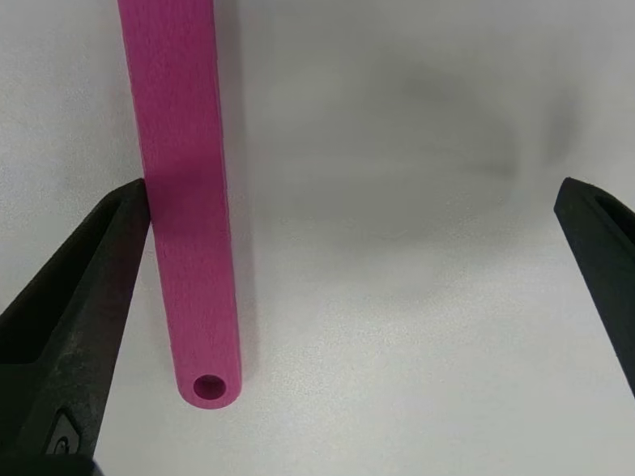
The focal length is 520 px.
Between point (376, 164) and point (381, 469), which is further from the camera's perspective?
point (381, 469)

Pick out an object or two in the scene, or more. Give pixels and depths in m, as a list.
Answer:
- pink bar (181, 173): 0.119 m

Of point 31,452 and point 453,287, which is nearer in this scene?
point 31,452

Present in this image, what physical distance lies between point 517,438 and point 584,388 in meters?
0.027

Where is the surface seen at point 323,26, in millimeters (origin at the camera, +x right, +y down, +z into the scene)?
(1, -47, 113)

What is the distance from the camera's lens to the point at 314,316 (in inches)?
5.79

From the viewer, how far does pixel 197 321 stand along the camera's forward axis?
13.8 cm

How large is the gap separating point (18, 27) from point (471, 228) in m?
0.117

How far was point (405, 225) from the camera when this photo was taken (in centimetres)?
13.6

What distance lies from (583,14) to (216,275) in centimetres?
10.6

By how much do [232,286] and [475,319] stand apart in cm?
7.0

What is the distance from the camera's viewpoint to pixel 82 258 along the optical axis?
3.71 inches

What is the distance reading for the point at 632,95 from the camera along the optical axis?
4.89 inches

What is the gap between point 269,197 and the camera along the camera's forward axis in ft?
0.428

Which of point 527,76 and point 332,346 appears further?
point 332,346

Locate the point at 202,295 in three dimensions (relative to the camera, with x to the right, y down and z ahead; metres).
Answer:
(-0.029, 0.014, 0.134)

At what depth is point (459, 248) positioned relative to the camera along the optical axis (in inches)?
5.52

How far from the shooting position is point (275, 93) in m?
0.119
